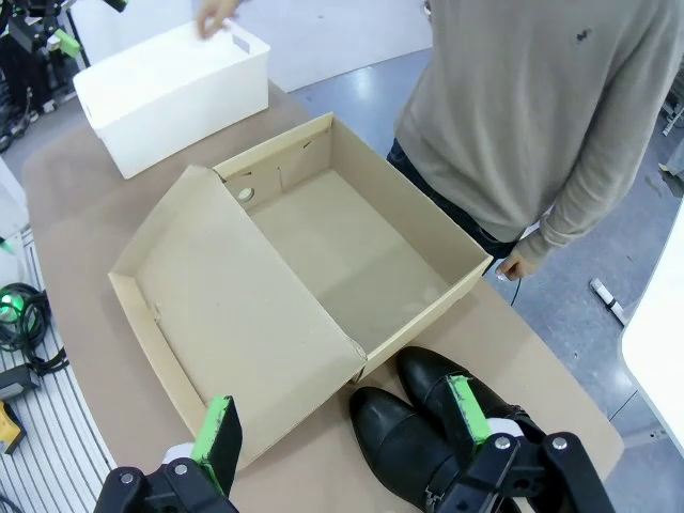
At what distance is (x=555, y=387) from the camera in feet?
1.652

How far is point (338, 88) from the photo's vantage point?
2.367 metres

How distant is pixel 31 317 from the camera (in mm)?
617

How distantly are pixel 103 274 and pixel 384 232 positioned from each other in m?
0.462

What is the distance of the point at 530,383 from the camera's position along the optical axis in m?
0.506

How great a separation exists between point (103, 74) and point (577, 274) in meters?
2.034

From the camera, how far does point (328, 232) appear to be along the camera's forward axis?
1.992 feet

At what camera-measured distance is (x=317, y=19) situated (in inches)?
91.25

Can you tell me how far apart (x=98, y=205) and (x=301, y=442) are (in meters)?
0.543

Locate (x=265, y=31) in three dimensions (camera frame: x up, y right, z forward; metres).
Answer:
(1.545, -0.494, 2.199)

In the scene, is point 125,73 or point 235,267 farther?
point 125,73

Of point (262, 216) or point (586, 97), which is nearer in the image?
point (586, 97)

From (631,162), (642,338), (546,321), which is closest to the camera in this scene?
(631,162)

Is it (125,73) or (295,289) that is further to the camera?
(125,73)

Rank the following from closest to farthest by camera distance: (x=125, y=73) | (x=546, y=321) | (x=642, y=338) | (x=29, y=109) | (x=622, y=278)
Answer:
1. (x=642, y=338)
2. (x=125, y=73)
3. (x=546, y=321)
4. (x=622, y=278)
5. (x=29, y=109)

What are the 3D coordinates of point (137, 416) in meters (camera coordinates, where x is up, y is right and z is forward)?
(-0.202, -0.275, 0.450)

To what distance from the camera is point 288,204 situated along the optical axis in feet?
2.064

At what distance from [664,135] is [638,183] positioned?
119.2 centimetres

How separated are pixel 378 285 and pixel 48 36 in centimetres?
55.1

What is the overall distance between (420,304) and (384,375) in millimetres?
122

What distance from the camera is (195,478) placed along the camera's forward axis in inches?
3.37

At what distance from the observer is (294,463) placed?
0.440 m

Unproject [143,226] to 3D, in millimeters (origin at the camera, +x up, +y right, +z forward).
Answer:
(58, -278, 499)
